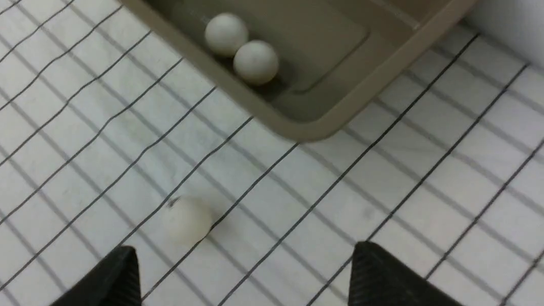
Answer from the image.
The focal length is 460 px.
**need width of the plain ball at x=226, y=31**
Somewhere near 3.9 centimetres.

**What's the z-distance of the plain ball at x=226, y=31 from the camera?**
That's 42.3 centimetres.

